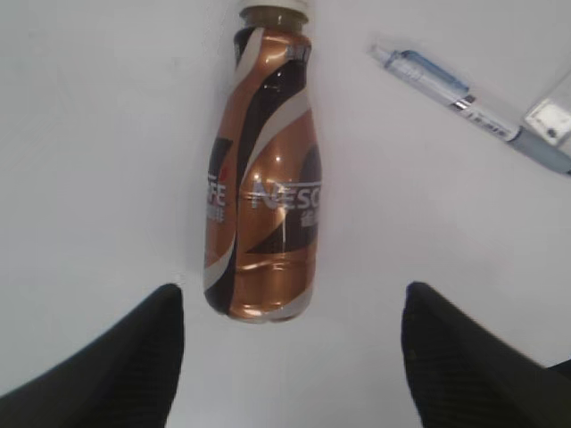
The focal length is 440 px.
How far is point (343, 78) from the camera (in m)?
0.245
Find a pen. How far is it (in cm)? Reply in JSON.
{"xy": [407, 66], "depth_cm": 23.8}
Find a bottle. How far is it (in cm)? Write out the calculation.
Pixel: (264, 168)
Endpoints: (209, 158), (320, 163)
Span in the image = √((320 - 209)² + (163 - 158)²) = 111 px
Actual span ≈ 5.3 cm
Distance = focal length · actual span / span in the image = 440 · 5.3 / 111 = 21.0 cm
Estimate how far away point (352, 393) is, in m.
0.288
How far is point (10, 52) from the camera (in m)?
0.230
